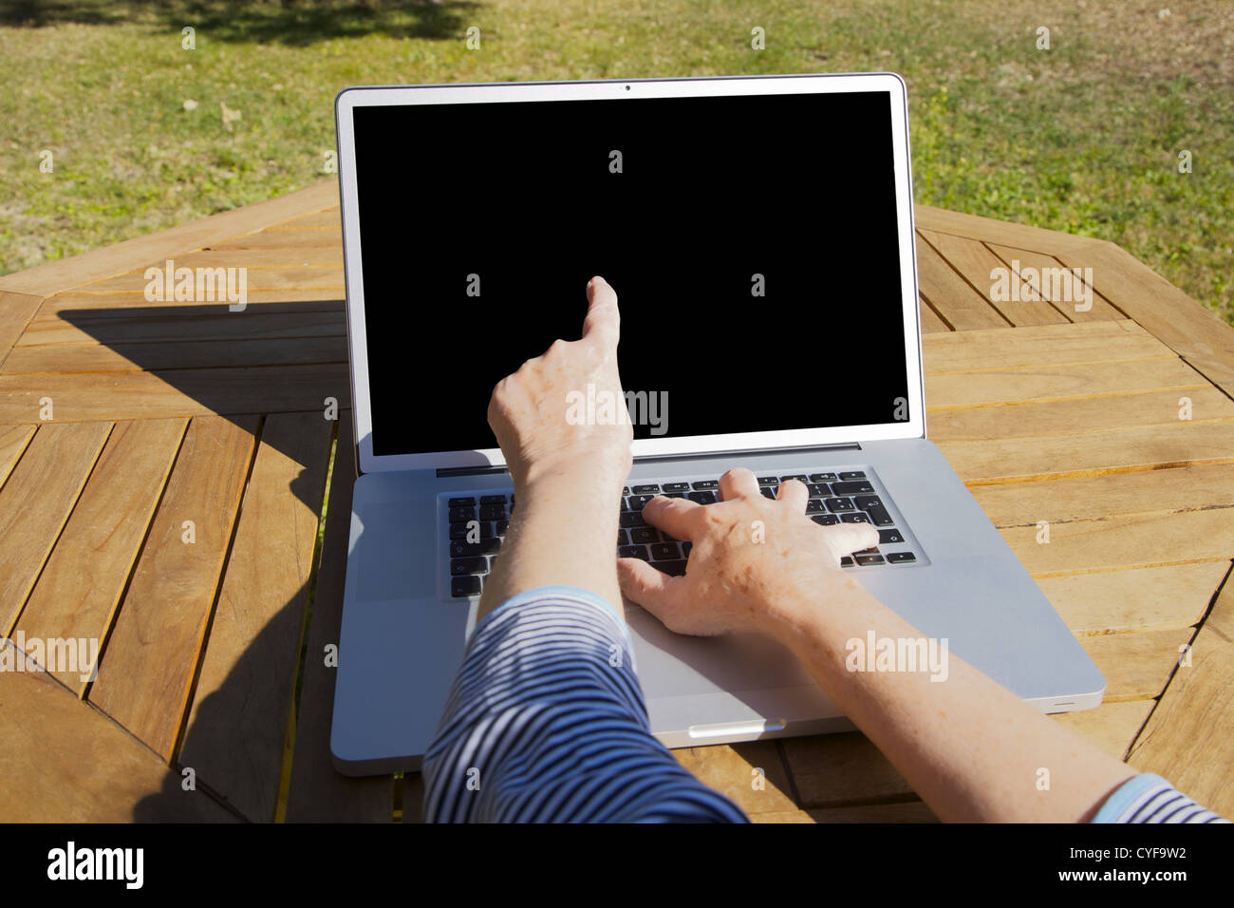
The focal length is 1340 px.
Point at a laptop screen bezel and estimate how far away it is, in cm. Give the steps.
Location: (626, 93)
Endpoints: (345, 241), (912, 255)
Size in pixels = √((912 − 345)² + (255 − 241)²) = 567 px
Actual size ≈ 36.7 cm
Depth = focal length × actual size / size in pixels = 1340 × 36.7 / 567 = 86.7 cm
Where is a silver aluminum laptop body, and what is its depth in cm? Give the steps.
Location: (677, 666)
Endpoints: (356, 505), (1022, 567)
Size in pixels = √((1022 − 356)² + (567 − 505)²) = 669 px
Actual size ≈ 36.9 cm
Depth = focal length × actual size / size in pixels = 1340 × 36.9 / 669 = 73.9 cm
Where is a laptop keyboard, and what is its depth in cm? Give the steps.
Location: (667, 551)
Endpoints: (449, 537), (893, 510)
Size in pixels = √((893 − 449)² + (537 − 510)²) = 445 px
Actual size ≈ 26.4 cm
Depth = focal length × actual size / size in pixels = 1340 × 26.4 / 445 = 79.5 cm
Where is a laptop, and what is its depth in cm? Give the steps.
Location: (701, 376)
Endpoints: (344, 178), (1102, 678)
Size in pixels = √((1102 − 344)² + (678 − 178)²) = 908 px
Actual size ≈ 57.9 cm
Depth = focal length × actual size / size in pixels = 1340 × 57.9 / 908 = 85.4 cm
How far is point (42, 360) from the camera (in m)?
1.046
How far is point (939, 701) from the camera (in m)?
0.631
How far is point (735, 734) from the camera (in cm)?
66.7
